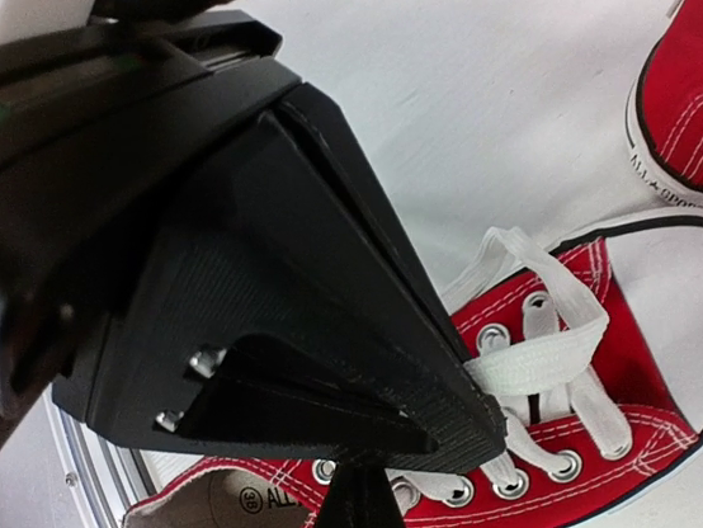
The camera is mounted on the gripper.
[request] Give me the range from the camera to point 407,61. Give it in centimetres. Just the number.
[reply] 20.1
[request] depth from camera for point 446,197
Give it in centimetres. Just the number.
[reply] 18.1
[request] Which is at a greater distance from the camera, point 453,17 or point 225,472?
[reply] point 453,17
